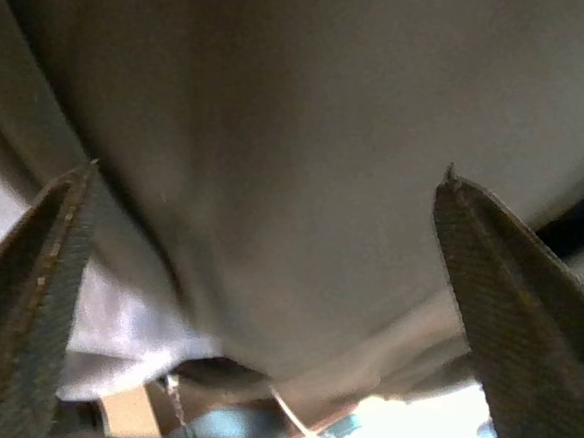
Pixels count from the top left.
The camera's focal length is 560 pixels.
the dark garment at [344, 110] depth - 6.0 inches
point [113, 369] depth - 7.6 inches
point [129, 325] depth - 7.1 inches
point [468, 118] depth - 6.6 inches
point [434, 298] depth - 8.5 inches
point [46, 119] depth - 5.6 inches
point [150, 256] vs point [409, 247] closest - point [150, 256]
